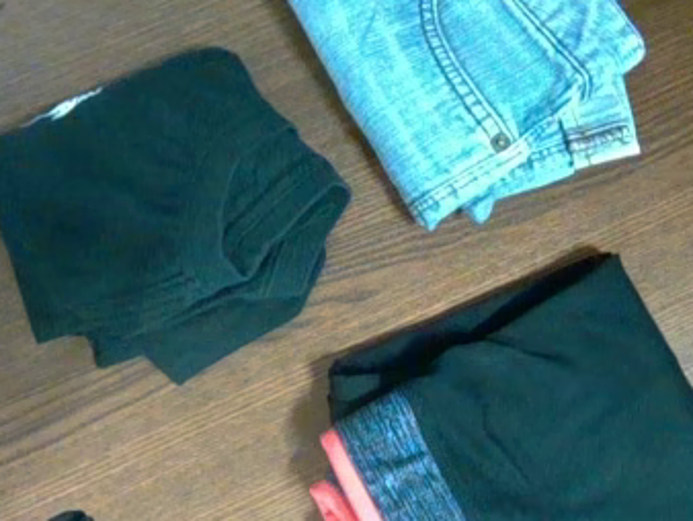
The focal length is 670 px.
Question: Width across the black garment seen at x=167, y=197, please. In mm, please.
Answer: about 162 millimetres

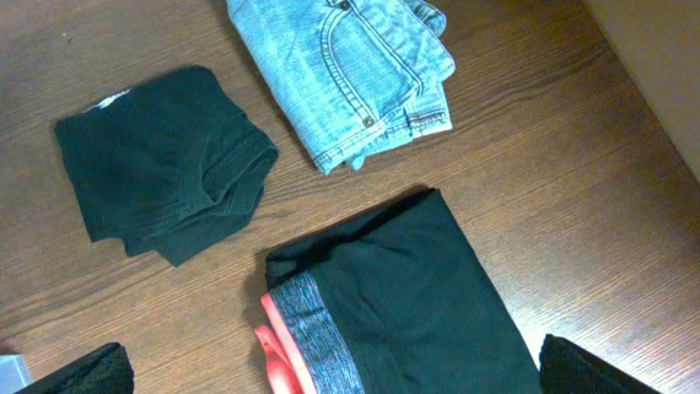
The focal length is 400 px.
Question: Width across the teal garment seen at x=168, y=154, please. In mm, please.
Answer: about 163 millimetres

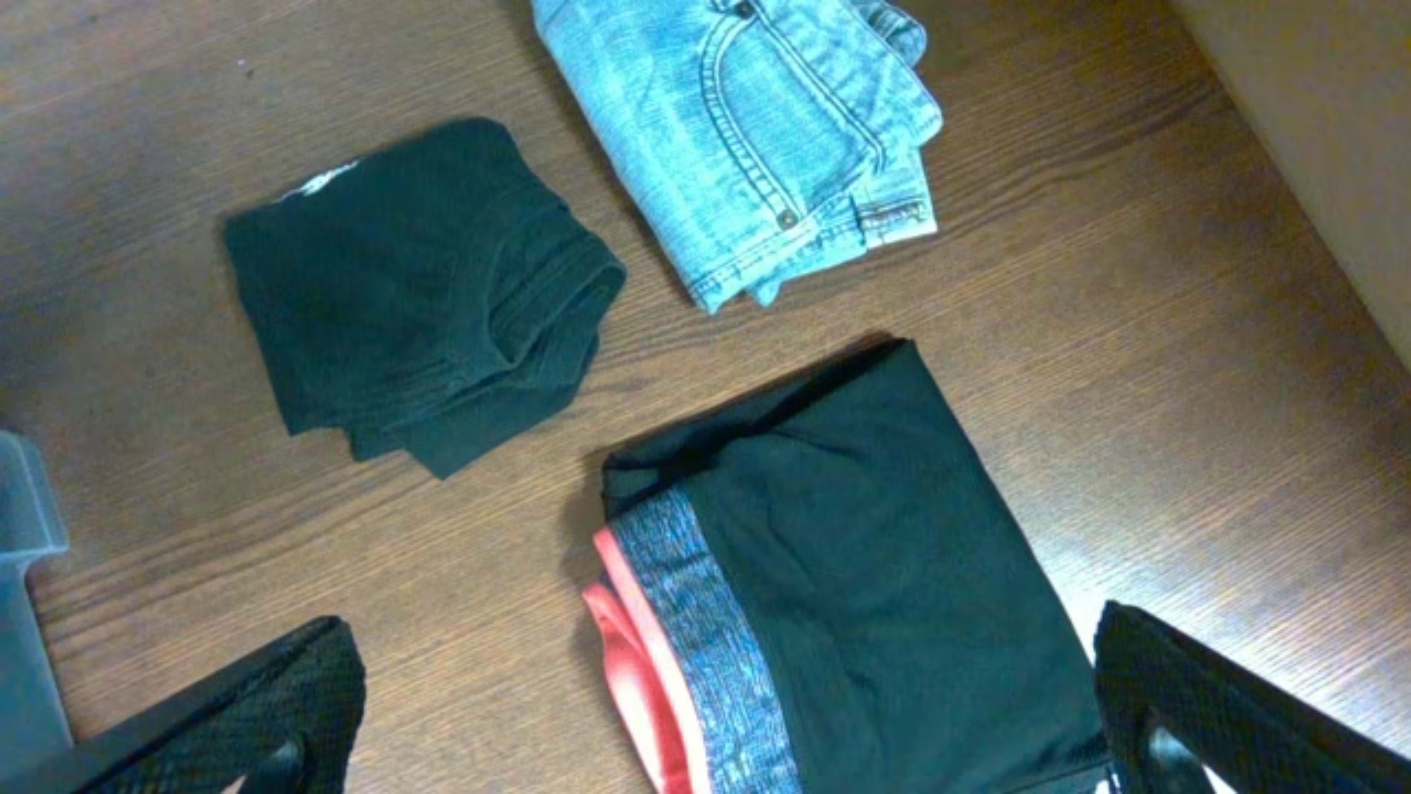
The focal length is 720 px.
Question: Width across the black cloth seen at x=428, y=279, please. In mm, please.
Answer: about 162 millimetres

